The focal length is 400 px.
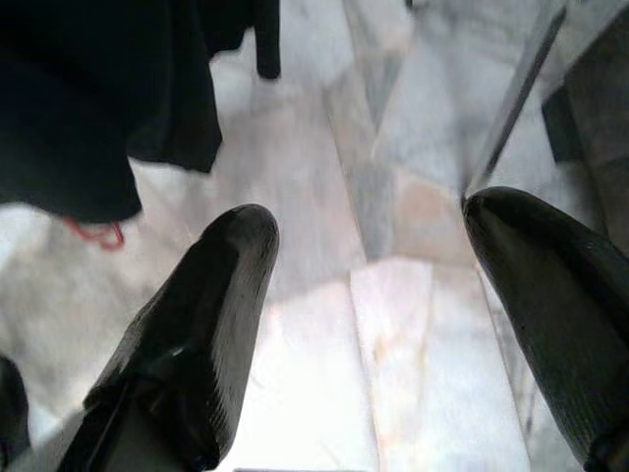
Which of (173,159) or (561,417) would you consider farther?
(173,159)

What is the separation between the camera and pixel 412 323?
2.205 feet

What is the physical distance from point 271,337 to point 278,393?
3.40 inches

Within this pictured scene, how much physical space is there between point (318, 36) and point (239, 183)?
31.1 cm

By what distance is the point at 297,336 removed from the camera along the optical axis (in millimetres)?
638

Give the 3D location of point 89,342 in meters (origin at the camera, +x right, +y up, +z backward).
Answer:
(-0.335, -0.163, -0.592)

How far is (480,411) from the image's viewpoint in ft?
2.20

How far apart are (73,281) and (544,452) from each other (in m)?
0.82

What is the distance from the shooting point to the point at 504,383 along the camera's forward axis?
26.92 inches

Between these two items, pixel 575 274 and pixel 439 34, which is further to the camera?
pixel 439 34

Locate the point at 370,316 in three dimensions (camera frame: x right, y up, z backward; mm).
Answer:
(92, -138, -662)

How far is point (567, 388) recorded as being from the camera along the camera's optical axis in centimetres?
6.7

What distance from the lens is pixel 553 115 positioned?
74.3 cm

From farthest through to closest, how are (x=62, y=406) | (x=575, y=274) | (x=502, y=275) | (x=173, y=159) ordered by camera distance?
1. (x=62, y=406)
2. (x=173, y=159)
3. (x=502, y=275)
4. (x=575, y=274)

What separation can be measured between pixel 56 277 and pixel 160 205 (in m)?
0.18

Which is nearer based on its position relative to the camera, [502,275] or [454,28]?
[502,275]

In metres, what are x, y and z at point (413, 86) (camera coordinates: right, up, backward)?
(0.183, 0.272, -0.737)

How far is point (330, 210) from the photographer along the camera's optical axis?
0.68 m

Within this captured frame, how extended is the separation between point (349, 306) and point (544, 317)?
0.60 meters

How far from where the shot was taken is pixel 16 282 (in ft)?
1.93

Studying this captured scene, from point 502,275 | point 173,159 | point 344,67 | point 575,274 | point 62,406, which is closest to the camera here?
point 575,274

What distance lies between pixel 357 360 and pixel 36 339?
1.585 feet

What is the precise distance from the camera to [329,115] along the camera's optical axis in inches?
27.52
